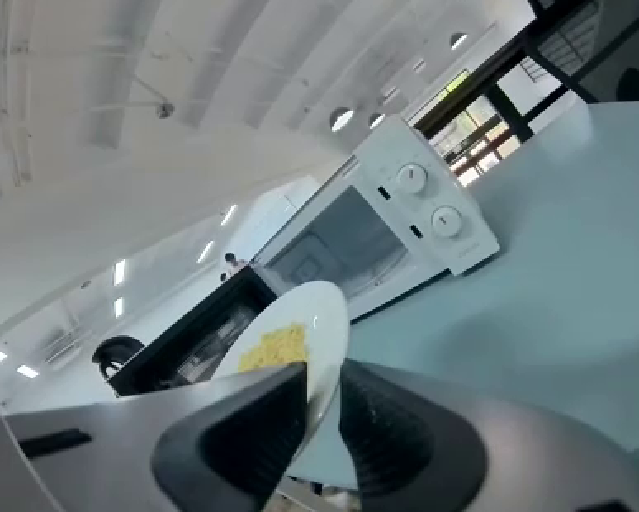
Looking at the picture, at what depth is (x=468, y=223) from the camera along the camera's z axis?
31.1 cm

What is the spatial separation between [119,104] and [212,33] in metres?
1.423

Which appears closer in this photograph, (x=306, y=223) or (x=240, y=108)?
(x=306, y=223)

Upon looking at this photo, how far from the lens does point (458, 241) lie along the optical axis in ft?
1.074

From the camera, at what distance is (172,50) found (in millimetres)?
2108

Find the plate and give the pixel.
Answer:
(326, 321)

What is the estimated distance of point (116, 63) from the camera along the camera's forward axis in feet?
5.618

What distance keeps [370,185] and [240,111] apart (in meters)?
4.466

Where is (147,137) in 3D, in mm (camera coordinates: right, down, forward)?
(-2413, -1613, 2855)

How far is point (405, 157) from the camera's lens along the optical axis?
0.997 feet

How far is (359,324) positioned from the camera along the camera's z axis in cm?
51.8

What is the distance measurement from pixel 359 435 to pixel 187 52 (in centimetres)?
373.0

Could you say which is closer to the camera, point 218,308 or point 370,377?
point 370,377

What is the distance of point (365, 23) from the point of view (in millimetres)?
3272

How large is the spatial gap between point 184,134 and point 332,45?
2968 mm

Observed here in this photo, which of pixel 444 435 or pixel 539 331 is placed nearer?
pixel 444 435

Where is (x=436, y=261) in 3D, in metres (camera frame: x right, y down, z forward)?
(0.191, 0.011, 0.386)

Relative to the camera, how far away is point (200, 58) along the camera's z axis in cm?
247.5
